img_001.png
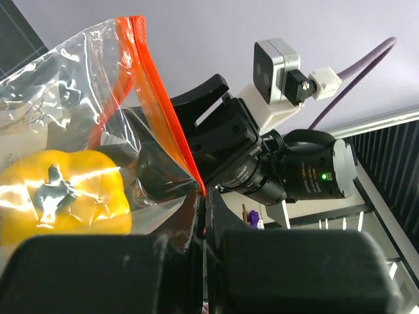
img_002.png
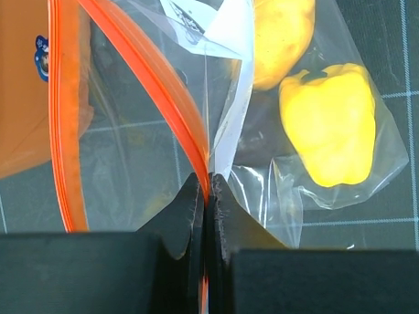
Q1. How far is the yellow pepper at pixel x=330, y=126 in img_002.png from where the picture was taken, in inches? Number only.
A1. 10.2

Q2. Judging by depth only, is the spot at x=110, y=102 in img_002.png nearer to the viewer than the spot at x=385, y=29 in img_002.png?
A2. no

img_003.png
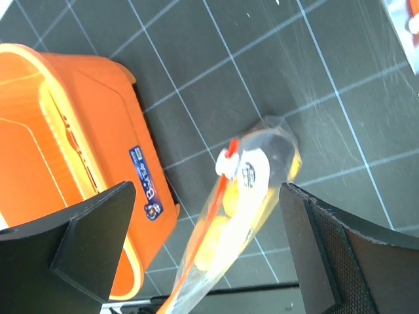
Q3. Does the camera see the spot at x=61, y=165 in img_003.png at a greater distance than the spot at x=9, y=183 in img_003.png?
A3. yes

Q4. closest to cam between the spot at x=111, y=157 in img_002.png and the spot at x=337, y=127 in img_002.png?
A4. spot at x=337, y=127 in img_002.png

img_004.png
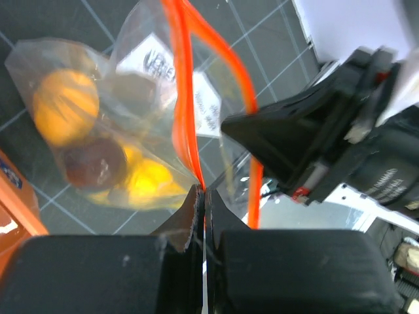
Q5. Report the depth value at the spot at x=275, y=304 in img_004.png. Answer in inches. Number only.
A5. 1.1

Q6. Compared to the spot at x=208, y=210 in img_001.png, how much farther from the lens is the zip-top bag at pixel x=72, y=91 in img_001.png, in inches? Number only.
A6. 1.1

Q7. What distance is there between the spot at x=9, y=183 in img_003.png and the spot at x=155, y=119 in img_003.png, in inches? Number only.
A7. 11.4

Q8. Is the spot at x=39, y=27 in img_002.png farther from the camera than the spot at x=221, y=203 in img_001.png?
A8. yes

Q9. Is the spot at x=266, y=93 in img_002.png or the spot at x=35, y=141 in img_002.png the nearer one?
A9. spot at x=35, y=141 in img_002.png

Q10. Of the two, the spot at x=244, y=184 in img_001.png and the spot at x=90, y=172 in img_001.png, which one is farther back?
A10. spot at x=244, y=184 in img_001.png

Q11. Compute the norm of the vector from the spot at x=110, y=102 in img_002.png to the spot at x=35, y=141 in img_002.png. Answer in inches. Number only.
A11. 4.1

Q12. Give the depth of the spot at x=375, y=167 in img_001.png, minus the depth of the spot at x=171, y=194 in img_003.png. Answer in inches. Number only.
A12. 146.5

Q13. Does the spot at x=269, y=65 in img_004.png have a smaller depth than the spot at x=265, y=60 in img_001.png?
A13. no

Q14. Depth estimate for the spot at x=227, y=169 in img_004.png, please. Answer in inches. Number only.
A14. 20.3

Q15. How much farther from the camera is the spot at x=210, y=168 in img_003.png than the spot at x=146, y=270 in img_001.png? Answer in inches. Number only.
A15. 16.3

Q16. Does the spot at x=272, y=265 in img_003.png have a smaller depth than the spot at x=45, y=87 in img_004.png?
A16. no

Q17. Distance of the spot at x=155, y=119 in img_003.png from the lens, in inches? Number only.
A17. 17.7

